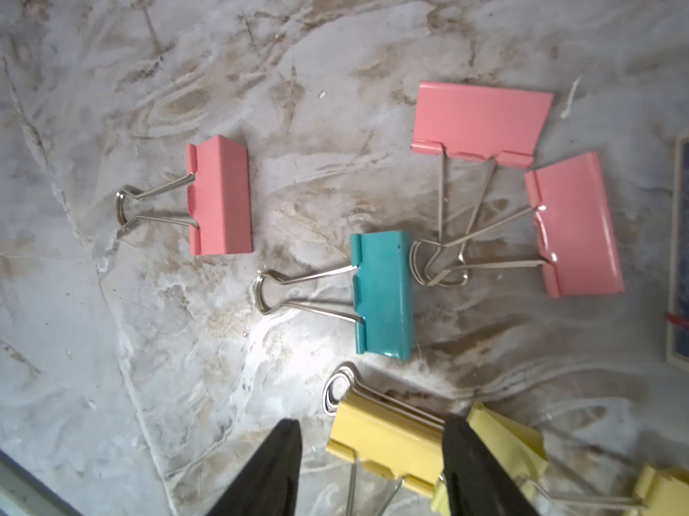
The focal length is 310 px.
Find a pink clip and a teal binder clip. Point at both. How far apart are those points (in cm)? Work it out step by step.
Pink clip: pixel (565, 187), depth ≈ 12.0 cm
Teal binder clip: pixel (381, 279), depth ≈ 13.1 cm
Gap in the image plane ≈ 8.0 cm
Depth gap = 13.1 - 12.0 = 1.1 cm
Straight-line distance = √(gap in the image plane² + depth gap²) = √(8.0² + 1.1²) = 8.1 cm
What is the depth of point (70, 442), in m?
0.18
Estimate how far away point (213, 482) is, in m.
0.17
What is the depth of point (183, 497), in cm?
17.0
